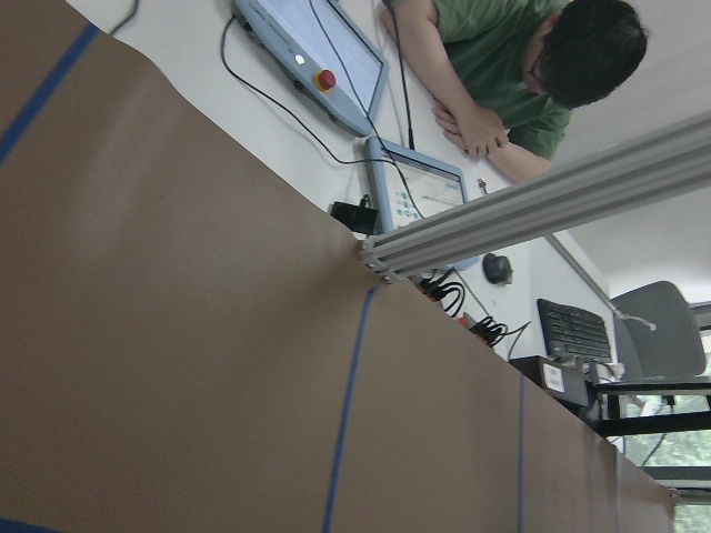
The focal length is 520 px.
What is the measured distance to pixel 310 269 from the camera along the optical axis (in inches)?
23.55

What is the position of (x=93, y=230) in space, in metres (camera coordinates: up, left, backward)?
(0.032, 0.216, -0.426)

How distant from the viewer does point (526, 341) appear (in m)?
1.195

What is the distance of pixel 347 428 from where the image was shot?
0.578m

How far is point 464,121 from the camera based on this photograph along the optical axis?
1.162m

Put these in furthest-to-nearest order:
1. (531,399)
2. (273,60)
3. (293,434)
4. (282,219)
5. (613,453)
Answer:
(613,453), (531,399), (273,60), (282,219), (293,434)

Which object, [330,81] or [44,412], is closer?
[44,412]

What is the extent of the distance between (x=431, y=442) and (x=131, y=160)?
0.496m

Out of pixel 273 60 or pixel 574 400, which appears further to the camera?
pixel 574 400

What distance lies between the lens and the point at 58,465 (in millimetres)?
366

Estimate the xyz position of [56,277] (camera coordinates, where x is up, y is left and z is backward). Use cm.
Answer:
(-0.6, 23.0, -39.6)

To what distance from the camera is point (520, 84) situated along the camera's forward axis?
126.0 centimetres

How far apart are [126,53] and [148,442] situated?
0.351m

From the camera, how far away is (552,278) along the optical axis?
4.668 feet

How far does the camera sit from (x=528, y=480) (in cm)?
84.1

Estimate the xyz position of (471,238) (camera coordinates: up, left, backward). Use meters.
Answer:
(0.035, -0.129, -0.580)

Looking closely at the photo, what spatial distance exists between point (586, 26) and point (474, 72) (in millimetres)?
294

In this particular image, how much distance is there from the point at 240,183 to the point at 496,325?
0.600 m

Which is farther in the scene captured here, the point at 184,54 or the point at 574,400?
the point at 574,400

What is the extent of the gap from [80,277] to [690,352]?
2338mm

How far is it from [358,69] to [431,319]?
47.2 cm

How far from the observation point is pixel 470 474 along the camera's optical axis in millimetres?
728

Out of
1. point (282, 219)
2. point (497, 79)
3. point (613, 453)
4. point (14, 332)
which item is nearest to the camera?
point (14, 332)
